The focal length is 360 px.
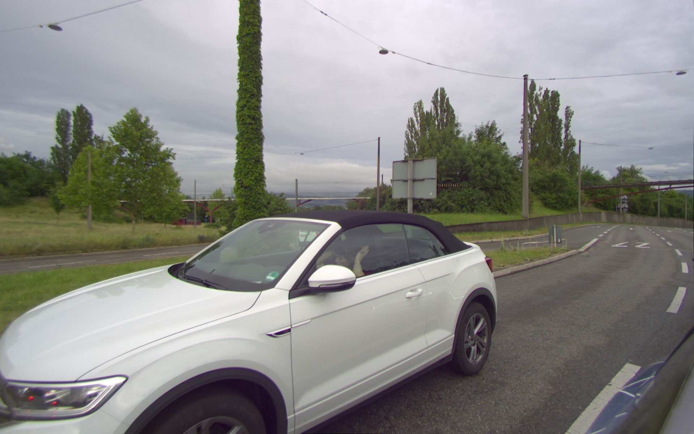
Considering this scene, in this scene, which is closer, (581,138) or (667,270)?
(667,270)

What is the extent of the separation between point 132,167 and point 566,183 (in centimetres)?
4880

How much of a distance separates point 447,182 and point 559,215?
48.3 ft

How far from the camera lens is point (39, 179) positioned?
7760 centimetres

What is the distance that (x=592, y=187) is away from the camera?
6720cm

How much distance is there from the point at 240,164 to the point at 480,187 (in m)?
25.7

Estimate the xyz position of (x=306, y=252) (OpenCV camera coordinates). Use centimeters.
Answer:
(-40, 43, 399)

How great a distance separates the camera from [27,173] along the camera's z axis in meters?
78.7

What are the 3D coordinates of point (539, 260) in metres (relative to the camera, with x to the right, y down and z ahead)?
(6.01, 1.39, 10.93)

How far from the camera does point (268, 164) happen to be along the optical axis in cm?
1457

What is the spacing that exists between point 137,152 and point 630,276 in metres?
32.0

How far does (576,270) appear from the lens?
9896 millimetres

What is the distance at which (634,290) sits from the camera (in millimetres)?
7283

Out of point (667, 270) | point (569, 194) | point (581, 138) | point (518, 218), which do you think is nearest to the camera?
point (667, 270)

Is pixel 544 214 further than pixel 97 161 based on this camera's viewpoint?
Yes

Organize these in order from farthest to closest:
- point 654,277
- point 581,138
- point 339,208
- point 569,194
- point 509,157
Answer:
point 581,138 > point 569,194 > point 509,157 > point 654,277 > point 339,208

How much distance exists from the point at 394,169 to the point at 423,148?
2654 cm

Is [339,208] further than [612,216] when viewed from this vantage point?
No

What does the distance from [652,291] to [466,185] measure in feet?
90.2

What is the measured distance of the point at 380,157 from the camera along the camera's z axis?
141 feet

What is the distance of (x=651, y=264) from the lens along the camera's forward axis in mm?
11129

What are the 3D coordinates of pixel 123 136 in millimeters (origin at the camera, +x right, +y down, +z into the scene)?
(-17442, -5836, 28613)

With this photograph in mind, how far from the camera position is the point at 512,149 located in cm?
3401
